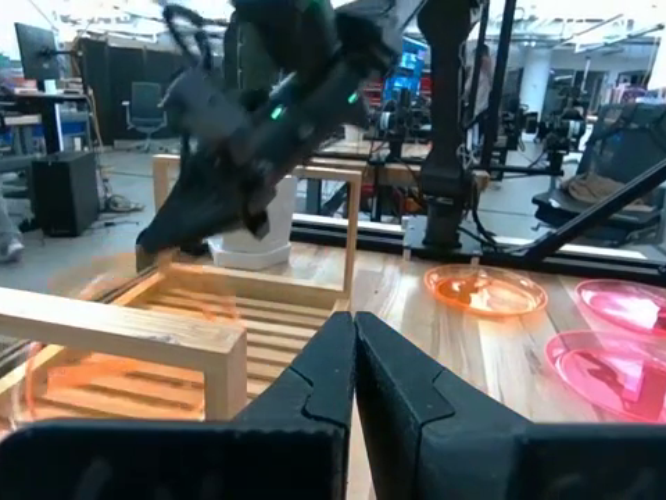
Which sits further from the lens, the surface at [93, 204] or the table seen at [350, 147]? surface at [93, 204]
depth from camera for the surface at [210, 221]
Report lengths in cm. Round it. 33
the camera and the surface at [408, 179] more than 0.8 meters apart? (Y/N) Y
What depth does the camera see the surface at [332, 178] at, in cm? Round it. 49
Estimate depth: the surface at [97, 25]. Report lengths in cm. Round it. 466
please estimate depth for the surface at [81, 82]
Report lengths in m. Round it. 4.41
